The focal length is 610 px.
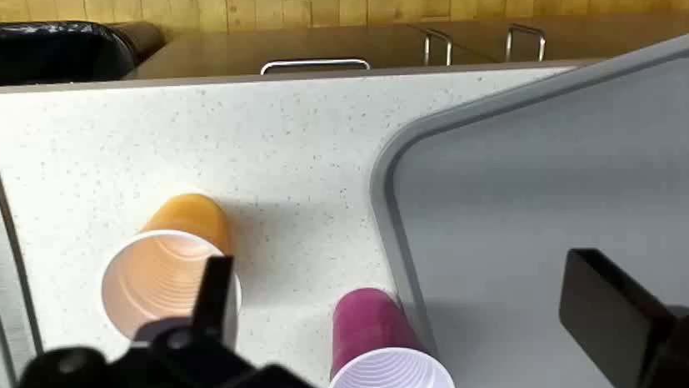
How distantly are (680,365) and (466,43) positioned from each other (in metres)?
0.864

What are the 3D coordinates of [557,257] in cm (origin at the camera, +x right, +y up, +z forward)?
(18.1, -5.4, 53.9)

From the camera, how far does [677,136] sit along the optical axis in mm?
512

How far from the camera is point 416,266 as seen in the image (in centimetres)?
52.7

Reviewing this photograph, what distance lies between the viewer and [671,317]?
0.127m

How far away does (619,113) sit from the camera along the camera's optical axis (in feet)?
1.639

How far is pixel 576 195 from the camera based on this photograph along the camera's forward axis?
0.520m

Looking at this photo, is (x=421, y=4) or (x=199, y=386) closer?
(x=199, y=386)

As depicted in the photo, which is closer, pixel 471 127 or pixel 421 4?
pixel 471 127

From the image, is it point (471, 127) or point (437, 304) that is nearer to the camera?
point (471, 127)

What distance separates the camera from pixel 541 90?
1.546 ft

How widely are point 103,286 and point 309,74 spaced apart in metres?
0.223

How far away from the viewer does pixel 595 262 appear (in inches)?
6.17

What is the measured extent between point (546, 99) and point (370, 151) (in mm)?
140

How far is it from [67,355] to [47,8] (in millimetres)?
1314

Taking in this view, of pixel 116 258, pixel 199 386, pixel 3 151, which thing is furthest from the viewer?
pixel 3 151

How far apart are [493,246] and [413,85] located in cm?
15.6

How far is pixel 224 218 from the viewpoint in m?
0.490

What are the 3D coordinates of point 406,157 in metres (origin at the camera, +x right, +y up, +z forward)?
(0.049, 0.029, 0.491)

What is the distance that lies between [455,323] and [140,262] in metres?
0.281

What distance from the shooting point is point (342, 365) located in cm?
42.5

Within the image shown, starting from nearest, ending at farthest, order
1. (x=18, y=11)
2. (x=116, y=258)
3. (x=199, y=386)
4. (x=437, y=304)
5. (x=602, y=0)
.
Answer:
1. (x=199, y=386)
2. (x=116, y=258)
3. (x=437, y=304)
4. (x=18, y=11)
5. (x=602, y=0)

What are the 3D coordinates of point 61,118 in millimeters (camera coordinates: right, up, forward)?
(-218, 58, 450)
